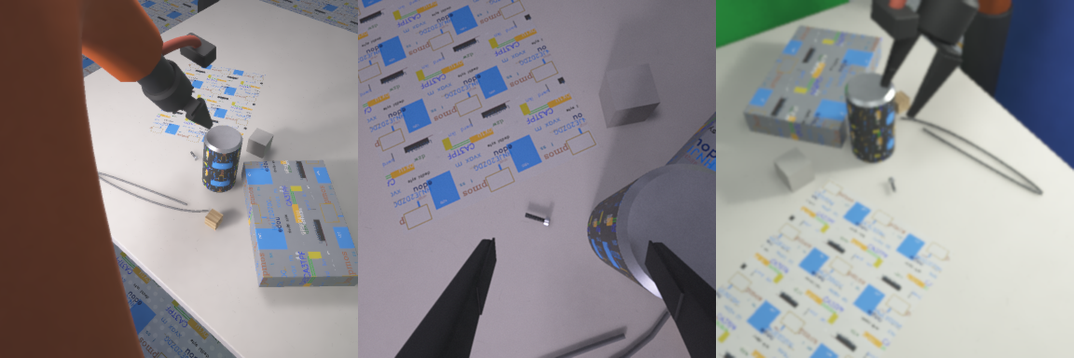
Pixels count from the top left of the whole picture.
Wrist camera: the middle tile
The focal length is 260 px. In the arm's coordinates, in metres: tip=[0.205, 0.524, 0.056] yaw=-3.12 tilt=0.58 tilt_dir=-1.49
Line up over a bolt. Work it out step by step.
Bolt: at (538, 218)
Going straight down, the gripper lands at: (561, 239)
Offset right in the picture ≈ -0.022 m
Offset up in the picture ≈ 0.018 m
Picture right, in the arm's axes = (cos(yaw), sin(yaw)) = (cos(-3.12), sin(-3.12)) = (-1.000, -0.022)
Picture up, in the arm's axes = (-sin(yaw), cos(yaw)) = (0.022, -1.000)
Move = offset right × picture right + offset up × picture up = -0.022 × (-1.000, -0.022) + 0.018 × (0.022, -1.000) = (0.022, -0.018) m
Target = tip + move = (0.205, 0.524) + (0.022, -0.018) = (0.227, 0.506) m
Distance to move = √(0.022² + (-0.018)²) = 0.028 m
Lined up before the move (within 0.02 m)? 0.028 ≥ 0.02, so no
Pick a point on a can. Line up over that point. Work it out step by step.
Can: at (659, 216)
Going straight down, the gripper lands at: (561, 239)
Offset right in the picture ≈ 0.041 m
Offset up in the picture ≈ 0.015 m
Picture right, in the arm's axes = (cos(yaw), sin(yaw)) = (cos(-3.12), sin(-3.12)) = (-1.000, -0.022)
Picture up, in the arm's axes = (-sin(yaw), cos(yaw)) = (0.022, -1.000)
Move = offset right × picture right + offset up × picture up = 0.041 × (-1.000, -0.022) + 0.015 × (0.022, -1.000) = (-0.041, -0.016) m
Target = tip + move = (0.205, 0.524) + (-0.041, -0.016) = (0.164, 0.508) m
Distance to move = √((-0.041)² + (-0.016)²) = 0.044 m
Lined up before the move (within 0.02 m)? 0.044 ≥ 0.02, so no
